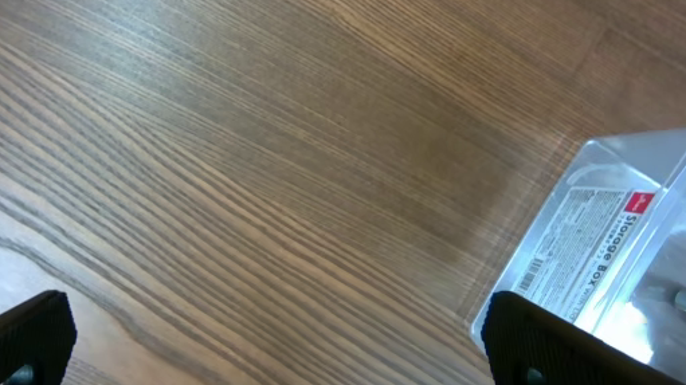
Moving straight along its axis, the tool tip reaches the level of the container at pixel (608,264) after 97 millimetres.
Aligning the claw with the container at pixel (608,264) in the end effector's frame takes 161 millimetres to the right and 68 millimetres down.
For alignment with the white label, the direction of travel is right.
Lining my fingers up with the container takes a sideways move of 161 millimetres to the right.
